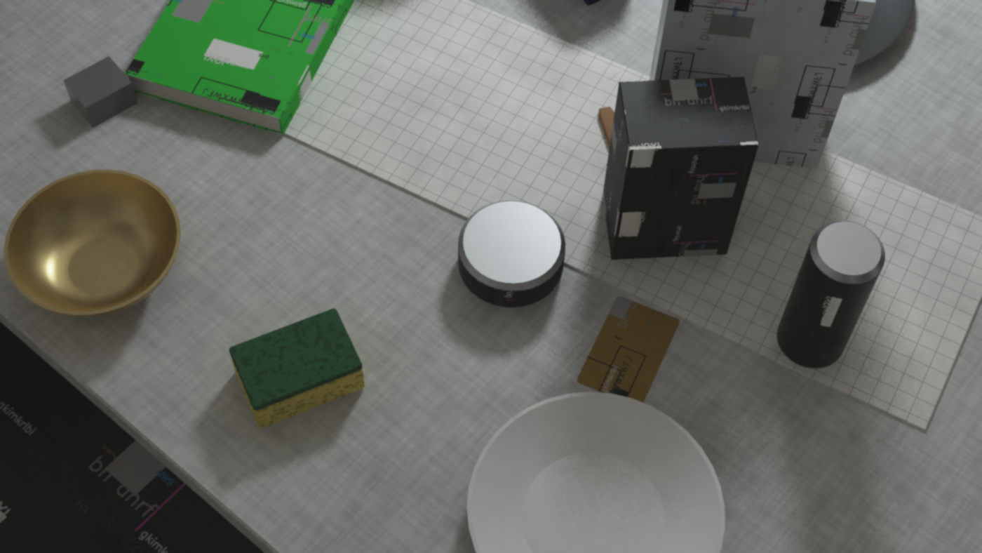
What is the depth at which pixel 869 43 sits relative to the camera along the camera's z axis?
1.265 metres

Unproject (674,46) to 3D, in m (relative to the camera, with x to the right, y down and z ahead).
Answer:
(0.142, -0.178, 1.100)

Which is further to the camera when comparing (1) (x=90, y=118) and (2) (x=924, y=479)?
(1) (x=90, y=118)

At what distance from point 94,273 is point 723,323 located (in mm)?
502

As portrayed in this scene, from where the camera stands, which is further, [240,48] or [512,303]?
[240,48]

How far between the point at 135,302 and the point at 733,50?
497mm

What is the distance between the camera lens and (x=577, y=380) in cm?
109.7

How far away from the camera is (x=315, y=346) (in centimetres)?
106.8

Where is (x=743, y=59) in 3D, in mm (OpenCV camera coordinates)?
(195, -168, 1102)

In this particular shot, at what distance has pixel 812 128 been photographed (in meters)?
1.162

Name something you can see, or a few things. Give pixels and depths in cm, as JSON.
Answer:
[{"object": "box", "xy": [677, 166], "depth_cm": 105.0}]

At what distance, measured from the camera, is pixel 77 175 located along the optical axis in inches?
44.90

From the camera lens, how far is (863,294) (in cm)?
101.3

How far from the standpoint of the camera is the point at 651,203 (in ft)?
3.570

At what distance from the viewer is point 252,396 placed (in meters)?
1.044

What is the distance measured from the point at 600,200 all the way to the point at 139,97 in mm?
410

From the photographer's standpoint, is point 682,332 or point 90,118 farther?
point 90,118

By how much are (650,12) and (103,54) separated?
49.3cm
